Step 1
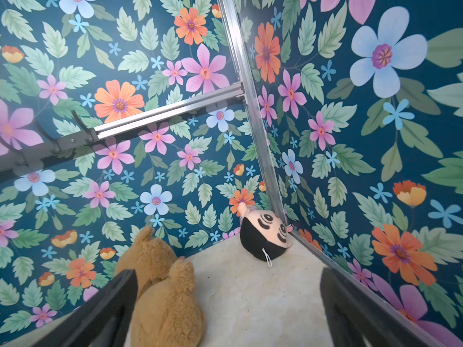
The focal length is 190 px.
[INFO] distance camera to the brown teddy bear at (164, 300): 300 mm.
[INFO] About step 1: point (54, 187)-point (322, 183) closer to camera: Point (322, 183).
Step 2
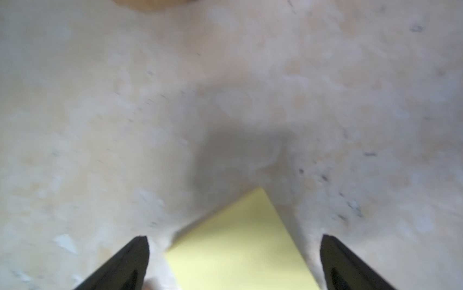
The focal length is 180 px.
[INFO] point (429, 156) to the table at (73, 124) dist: 254 mm.
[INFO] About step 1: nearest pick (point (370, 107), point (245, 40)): Point (370, 107).
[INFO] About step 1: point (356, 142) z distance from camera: 298 mm.
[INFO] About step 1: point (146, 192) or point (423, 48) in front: Point (423, 48).
